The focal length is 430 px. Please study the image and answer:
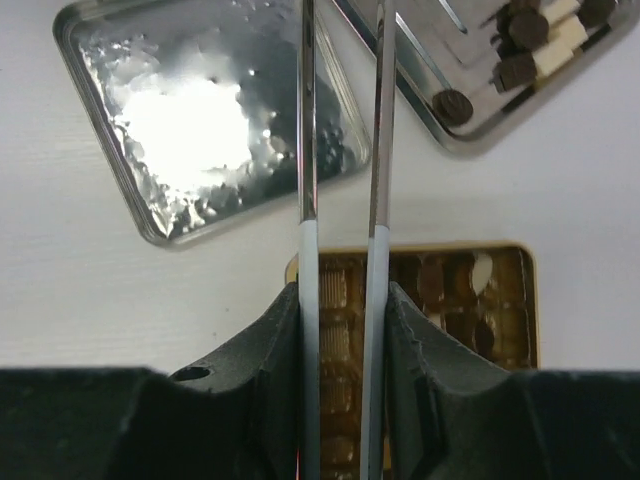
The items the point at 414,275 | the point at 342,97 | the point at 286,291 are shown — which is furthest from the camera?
the point at 342,97

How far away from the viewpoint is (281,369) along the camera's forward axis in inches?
3.25

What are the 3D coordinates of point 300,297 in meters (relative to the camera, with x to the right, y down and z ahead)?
(-0.005, 0.016, 0.123)

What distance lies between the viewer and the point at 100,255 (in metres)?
0.322

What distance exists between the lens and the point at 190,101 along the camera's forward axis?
331mm

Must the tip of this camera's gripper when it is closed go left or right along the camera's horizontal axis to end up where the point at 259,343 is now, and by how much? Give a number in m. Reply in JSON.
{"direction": "left", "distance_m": 0.021}

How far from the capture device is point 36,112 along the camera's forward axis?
319 mm

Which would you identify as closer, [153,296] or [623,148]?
[153,296]

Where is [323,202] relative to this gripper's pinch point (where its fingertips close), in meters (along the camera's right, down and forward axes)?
(-0.005, -0.047, 0.197)

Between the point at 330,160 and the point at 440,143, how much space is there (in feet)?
0.303

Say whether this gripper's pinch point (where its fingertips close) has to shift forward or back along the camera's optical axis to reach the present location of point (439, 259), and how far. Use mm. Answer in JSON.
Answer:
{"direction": "forward", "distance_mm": 161}

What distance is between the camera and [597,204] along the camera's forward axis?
383 mm

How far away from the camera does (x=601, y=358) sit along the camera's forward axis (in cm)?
38.0

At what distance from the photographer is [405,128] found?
0.358 meters

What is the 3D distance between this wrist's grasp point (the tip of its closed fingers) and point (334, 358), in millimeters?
179

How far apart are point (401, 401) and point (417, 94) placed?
0.323 meters

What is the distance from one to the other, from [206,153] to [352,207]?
11.9cm

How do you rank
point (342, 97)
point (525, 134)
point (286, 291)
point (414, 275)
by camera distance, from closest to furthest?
point (286, 291), point (414, 275), point (342, 97), point (525, 134)

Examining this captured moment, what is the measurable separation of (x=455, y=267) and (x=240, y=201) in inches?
6.65

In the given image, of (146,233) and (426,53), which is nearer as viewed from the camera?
(146,233)

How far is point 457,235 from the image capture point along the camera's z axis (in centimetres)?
36.3

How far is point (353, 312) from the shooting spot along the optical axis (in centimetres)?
31.7

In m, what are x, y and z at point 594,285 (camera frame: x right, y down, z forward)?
(0.254, 0.042, 0.381)

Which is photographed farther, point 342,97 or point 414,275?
point 342,97

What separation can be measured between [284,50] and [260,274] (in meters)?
0.176

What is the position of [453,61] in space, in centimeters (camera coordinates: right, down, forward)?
(11.5, -15.4, 36.4)

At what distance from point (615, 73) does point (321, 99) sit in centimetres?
28.5
